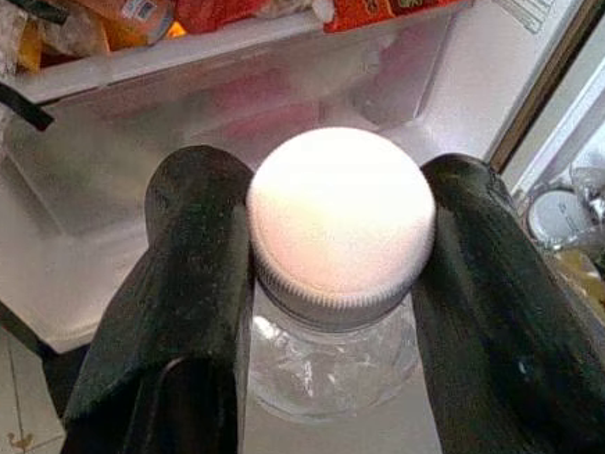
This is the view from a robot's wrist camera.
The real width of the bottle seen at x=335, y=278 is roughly 0.022 metres.
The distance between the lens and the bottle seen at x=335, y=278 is 0.077 metres.
